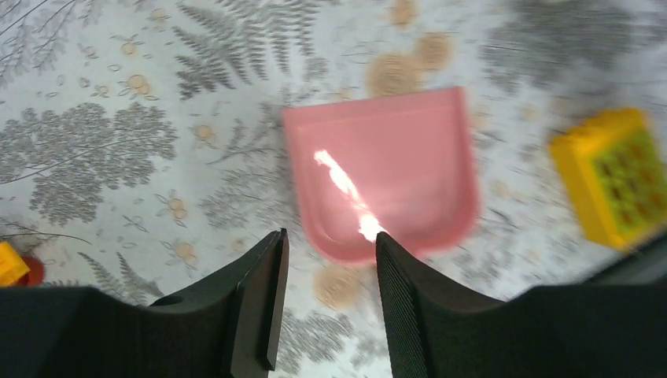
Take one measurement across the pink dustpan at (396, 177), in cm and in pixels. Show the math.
Real size: about 15.0 cm
Endpoints: (296, 190), (474, 168)
Size in the image = sqrt((474 - 296)^2 + (190 - 168)^2) = 179 px
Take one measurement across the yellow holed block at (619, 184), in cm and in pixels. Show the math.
Real size: about 10.7 cm
Endpoints: (591, 118), (643, 240)
Size in the image = sqrt((643 - 591)^2 + (240 - 118)^2) = 133 px
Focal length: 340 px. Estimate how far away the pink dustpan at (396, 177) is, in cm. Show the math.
Depth = focal length * real size / size in the image = 340 * 15.0 / 179 = 28.5 cm
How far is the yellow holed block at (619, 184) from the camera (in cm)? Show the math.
Depth = focal length * real size / size in the image = 340 * 10.7 / 133 = 27.4 cm
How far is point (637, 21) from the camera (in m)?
0.288
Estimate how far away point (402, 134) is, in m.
0.276
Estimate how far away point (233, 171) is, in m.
0.265
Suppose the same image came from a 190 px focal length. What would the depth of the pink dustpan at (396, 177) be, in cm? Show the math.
Depth = focal length * real size / size in the image = 190 * 15.0 / 179 = 15.9 cm
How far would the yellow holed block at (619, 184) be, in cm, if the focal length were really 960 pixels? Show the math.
Depth = focal length * real size / size in the image = 960 * 10.7 / 133 = 77.2 cm
